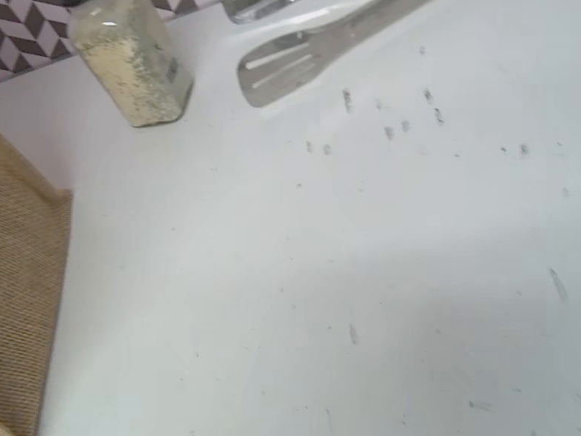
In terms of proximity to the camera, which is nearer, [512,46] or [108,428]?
[108,428]

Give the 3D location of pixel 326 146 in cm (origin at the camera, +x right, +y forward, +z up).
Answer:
(2.1, 31.7, 4.2)

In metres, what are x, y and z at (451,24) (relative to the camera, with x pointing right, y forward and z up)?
(0.103, 0.339, 0.118)

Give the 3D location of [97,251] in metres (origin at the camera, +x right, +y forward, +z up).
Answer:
(-0.130, 0.322, -0.021)

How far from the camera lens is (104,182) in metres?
0.35

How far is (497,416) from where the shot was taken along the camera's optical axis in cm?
21.5

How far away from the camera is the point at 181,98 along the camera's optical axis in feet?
1.23

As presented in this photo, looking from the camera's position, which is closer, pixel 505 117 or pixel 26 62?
pixel 505 117

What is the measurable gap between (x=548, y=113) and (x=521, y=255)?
0.08 metres

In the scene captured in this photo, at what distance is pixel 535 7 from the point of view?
328 millimetres

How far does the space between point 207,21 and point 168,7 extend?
0.08 metres

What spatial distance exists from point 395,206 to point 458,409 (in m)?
0.10

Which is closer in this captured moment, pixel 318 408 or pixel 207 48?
pixel 318 408

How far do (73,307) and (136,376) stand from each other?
0.07 m

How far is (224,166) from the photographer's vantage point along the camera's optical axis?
335 mm

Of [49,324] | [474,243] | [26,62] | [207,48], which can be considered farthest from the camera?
[26,62]

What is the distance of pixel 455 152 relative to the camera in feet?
0.94

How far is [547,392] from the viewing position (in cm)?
21.5

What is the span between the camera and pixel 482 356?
22.8cm

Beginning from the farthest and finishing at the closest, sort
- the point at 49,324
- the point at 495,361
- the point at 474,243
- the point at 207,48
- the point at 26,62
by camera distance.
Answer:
the point at 26,62
the point at 207,48
the point at 49,324
the point at 474,243
the point at 495,361

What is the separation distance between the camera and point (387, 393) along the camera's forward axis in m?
0.23

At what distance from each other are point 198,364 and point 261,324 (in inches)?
1.53

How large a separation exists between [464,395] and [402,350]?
3.0 centimetres
